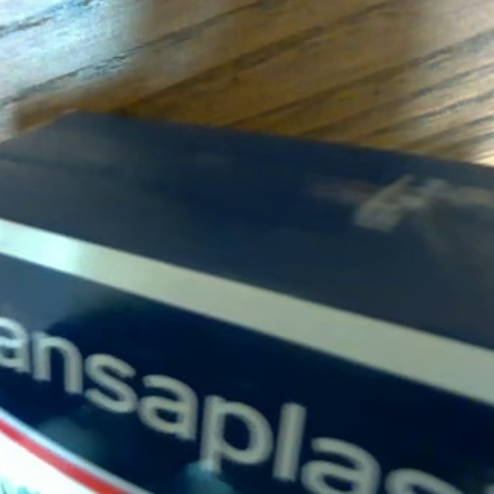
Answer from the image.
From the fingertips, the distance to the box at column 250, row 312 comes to 5.3 cm.
